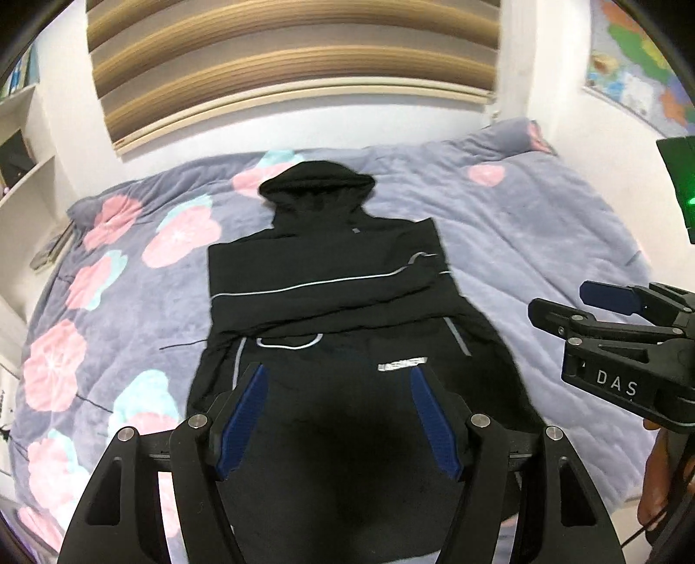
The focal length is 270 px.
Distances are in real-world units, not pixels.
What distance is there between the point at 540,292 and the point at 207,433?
1.921 feet

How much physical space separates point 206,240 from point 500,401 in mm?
675

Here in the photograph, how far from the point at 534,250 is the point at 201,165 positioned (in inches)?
38.89

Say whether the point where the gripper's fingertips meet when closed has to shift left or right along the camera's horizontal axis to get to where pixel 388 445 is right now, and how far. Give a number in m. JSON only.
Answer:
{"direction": "right", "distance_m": 0.058}

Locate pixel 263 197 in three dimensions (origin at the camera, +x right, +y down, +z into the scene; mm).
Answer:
(-191, -241, 607)

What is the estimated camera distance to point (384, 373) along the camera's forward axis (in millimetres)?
371

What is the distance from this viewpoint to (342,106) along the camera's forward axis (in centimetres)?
68.7

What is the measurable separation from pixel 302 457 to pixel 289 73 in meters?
0.883

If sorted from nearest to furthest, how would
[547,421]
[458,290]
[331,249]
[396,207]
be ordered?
[547,421], [458,290], [331,249], [396,207]

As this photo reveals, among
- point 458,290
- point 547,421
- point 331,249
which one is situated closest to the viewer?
point 547,421

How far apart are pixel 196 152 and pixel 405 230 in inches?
28.61

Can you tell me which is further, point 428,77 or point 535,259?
point 428,77

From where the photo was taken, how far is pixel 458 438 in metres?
0.068

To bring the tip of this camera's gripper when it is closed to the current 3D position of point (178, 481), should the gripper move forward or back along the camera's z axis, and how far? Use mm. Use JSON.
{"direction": "back", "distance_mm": 83}

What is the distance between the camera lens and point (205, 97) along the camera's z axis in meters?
0.546

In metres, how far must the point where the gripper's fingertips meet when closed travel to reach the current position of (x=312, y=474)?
0.239

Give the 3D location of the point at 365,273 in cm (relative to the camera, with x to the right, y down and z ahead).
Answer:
(4.4, -3.9, 48.4)

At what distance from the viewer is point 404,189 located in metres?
0.664

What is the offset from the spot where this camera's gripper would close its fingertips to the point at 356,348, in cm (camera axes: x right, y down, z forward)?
(2.4, 4.7, 27.6)

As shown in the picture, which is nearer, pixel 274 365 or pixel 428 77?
pixel 274 365

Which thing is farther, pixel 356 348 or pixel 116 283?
pixel 116 283

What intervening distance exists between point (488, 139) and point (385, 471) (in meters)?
0.908

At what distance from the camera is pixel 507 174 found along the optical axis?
58.9 cm

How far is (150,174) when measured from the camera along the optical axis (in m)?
0.705

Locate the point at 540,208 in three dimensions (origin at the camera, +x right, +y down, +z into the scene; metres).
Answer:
(0.497, -0.217, 0.505)

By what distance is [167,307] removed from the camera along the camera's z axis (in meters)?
0.465

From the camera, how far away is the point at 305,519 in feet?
0.759
